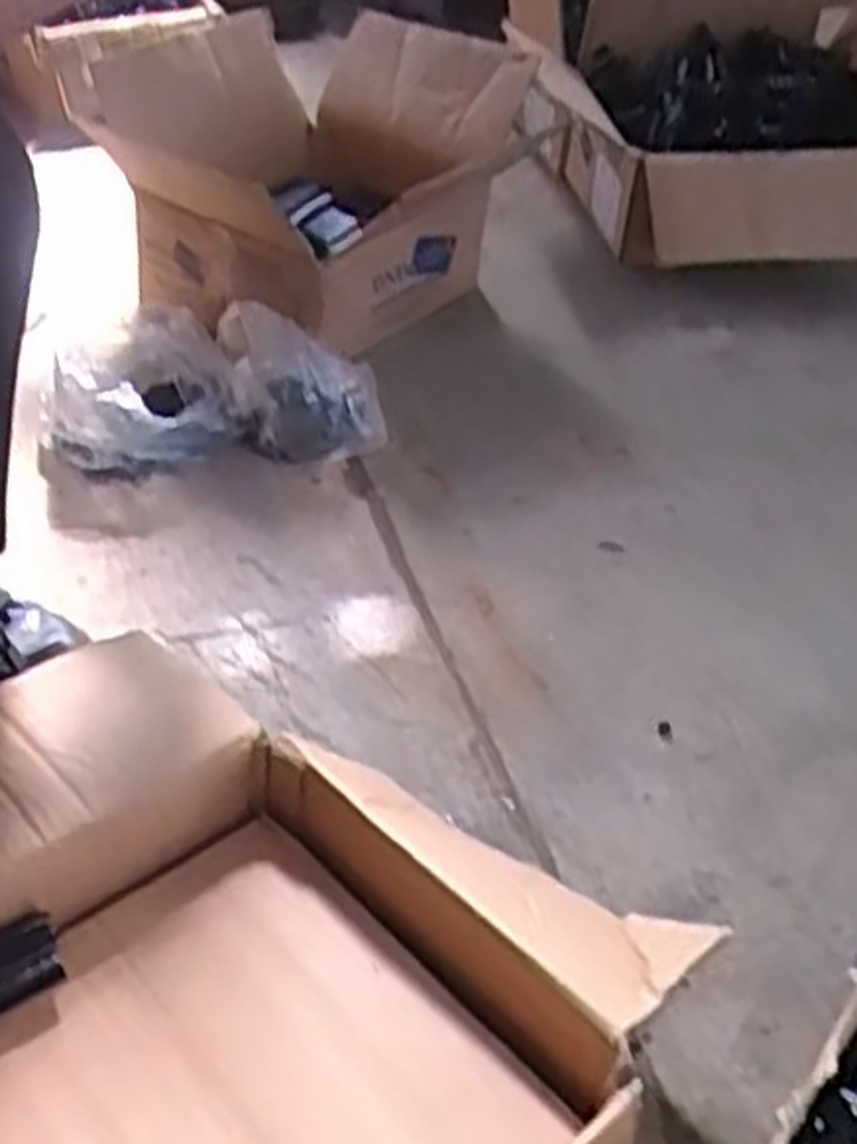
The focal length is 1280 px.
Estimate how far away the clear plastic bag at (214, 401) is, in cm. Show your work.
Endpoints: (42, 401), (373, 376)
Physical size: about 33.4 cm
Size in pixels = sqrt((373 - 42)^2 + (401 - 376)^2) = 332 px
Distance from the camera = focal length * physical size / size in pixels = 1280 * 33.4 / 332 = 128.8 cm
